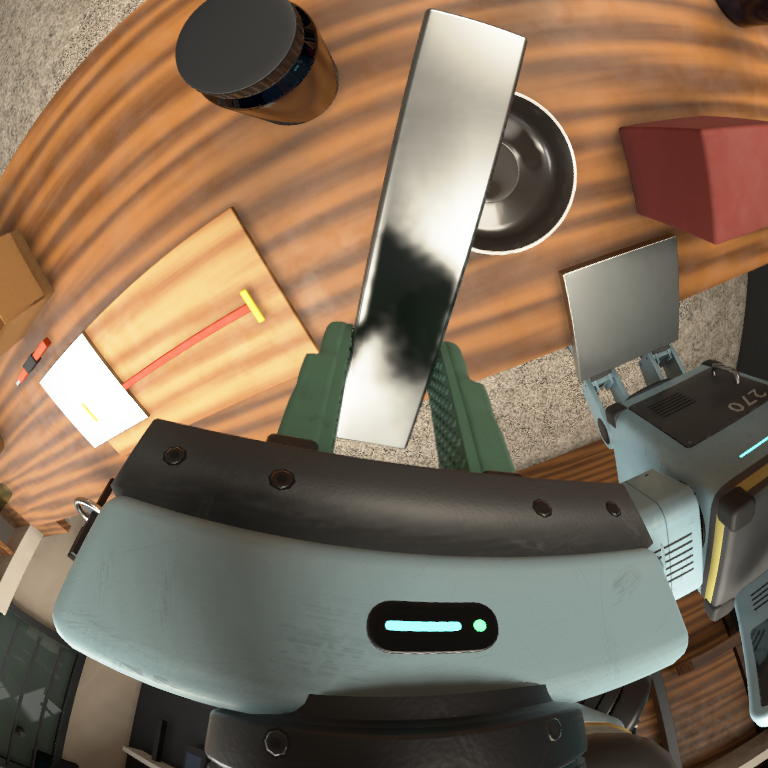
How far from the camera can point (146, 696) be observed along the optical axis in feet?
5.070

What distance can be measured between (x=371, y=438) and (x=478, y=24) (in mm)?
173

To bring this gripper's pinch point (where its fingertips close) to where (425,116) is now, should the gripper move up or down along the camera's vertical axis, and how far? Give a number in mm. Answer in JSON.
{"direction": "up", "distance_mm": 71}

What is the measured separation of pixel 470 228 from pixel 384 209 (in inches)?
1.17

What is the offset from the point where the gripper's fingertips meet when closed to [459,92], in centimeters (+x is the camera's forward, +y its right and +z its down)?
(-6.7, 2.1, -7.8)

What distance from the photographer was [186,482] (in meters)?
0.053

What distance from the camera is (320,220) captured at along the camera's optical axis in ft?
1.232

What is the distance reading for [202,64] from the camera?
14.3cm

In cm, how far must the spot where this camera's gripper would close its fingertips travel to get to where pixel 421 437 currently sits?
174.4

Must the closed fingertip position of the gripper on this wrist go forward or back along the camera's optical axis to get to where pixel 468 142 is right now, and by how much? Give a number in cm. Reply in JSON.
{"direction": "back", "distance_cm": 5.8}

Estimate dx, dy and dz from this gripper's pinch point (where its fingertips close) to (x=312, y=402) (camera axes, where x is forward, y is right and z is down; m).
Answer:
(-0.055, -0.023, 0.019)

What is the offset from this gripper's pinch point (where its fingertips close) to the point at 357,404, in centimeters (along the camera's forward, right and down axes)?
(0.1, -1.4, 2.3)

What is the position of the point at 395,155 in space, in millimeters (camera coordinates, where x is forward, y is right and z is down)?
(98, 4, -73)

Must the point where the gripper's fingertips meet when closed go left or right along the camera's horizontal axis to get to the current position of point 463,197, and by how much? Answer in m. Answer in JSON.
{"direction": "right", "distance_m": 0.023}

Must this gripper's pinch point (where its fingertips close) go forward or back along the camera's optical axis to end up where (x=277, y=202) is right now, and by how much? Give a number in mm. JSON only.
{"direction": "forward", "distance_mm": 209}

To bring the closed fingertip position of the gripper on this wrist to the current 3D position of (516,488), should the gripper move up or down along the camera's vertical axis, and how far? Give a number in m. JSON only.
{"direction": "down", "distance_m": 0.035}

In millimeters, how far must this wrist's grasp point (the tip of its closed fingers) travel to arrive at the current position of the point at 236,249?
326

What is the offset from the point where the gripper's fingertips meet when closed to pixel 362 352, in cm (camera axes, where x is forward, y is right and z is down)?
(-1.3, -1.1, 0.1)

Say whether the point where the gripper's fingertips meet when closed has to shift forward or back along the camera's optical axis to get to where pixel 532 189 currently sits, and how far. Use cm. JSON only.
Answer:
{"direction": "forward", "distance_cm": 18.6}

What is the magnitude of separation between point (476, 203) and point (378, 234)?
1.37 inches
